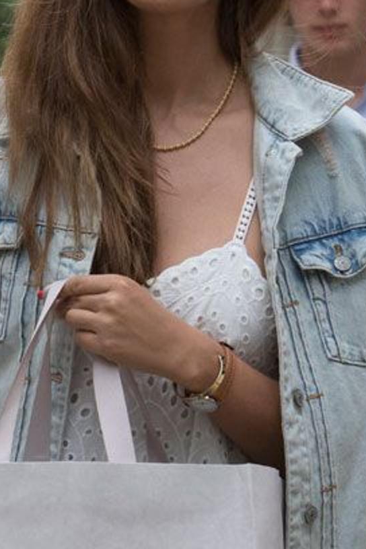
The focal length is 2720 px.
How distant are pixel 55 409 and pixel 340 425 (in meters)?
0.33

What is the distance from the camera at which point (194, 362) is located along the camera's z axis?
303 centimetres

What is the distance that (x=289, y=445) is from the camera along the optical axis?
10.1 feet

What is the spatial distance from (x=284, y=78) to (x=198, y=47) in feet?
0.37

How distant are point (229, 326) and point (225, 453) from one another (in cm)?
15

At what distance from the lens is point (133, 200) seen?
10.4 feet

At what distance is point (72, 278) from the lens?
3.02 metres

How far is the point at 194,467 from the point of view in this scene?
9.38 ft

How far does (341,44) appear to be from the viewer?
5188 mm

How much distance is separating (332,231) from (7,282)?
0.39 m

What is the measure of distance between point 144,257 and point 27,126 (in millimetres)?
210

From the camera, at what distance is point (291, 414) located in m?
3.10

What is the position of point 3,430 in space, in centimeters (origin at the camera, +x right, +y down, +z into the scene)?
(-20, 18, 306)

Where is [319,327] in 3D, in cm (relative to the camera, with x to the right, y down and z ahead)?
(16, 6, 315)

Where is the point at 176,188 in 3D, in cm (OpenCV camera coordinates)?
(-1, -10, 324)

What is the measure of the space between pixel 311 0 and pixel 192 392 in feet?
7.42

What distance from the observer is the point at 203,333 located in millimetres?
3099

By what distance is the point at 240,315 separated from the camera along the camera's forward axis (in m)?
3.17
